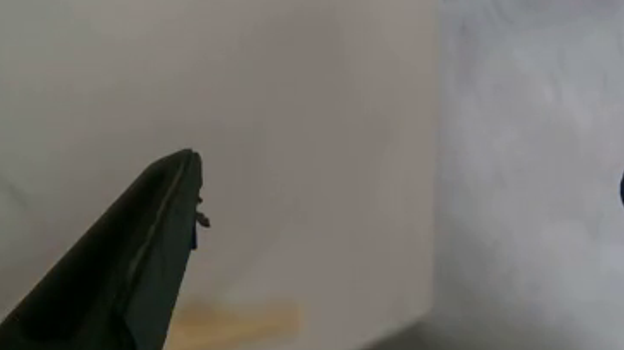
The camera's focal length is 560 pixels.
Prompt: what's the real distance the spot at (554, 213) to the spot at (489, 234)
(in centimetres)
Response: 8.7

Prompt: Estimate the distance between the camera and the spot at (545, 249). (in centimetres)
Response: 68.5

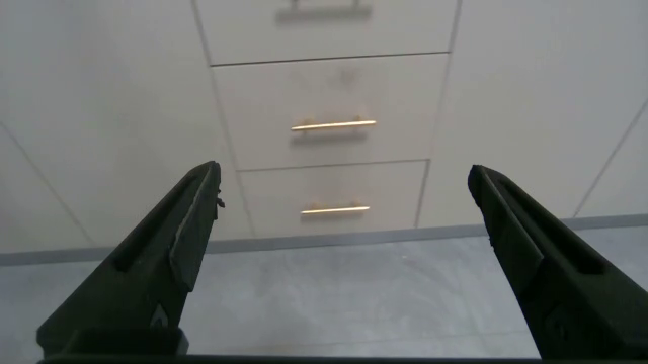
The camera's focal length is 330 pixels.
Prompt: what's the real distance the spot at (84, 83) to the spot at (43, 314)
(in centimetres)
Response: 61.8

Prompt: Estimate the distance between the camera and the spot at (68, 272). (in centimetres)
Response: 88.2

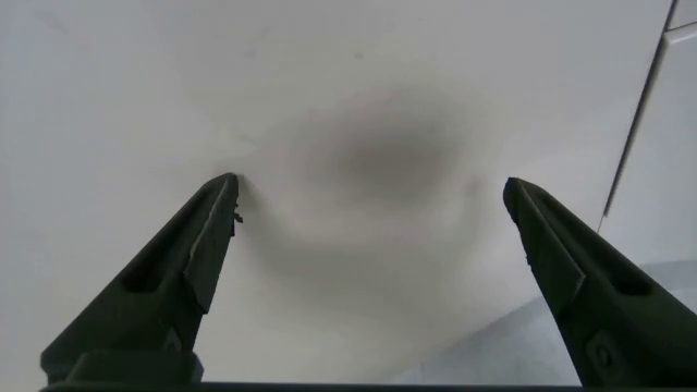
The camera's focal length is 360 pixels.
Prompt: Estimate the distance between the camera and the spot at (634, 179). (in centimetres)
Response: 23.7

